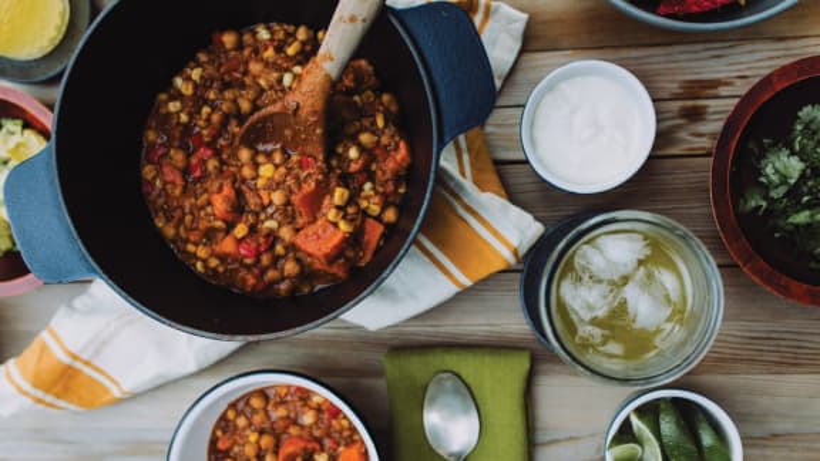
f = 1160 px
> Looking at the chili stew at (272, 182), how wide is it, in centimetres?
16.2 cm
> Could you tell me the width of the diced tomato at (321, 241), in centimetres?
3.1 cm
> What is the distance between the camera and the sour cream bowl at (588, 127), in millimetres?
729 mm
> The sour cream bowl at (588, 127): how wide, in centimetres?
8.6 cm
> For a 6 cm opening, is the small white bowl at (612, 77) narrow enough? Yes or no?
no
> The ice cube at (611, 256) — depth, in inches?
28.2 in
